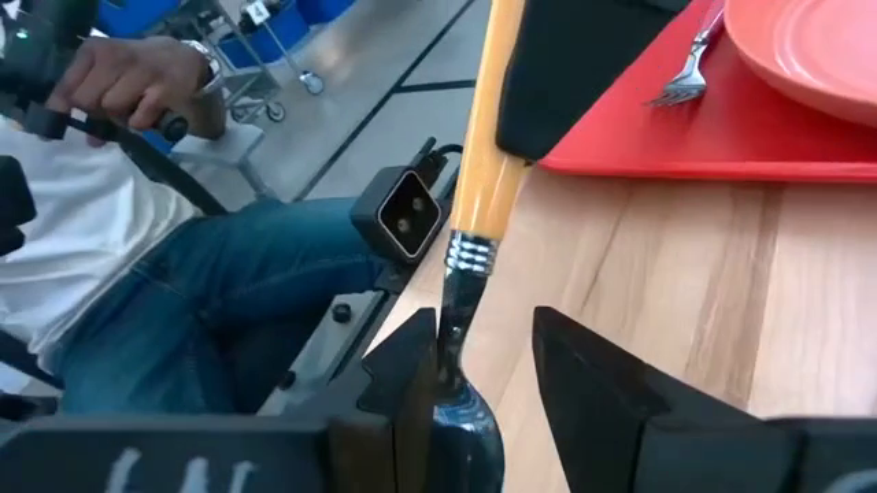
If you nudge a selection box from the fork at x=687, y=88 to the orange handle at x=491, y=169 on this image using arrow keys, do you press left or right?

Left

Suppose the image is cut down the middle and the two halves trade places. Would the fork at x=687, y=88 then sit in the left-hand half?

Yes

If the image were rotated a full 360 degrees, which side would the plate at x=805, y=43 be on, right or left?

Right

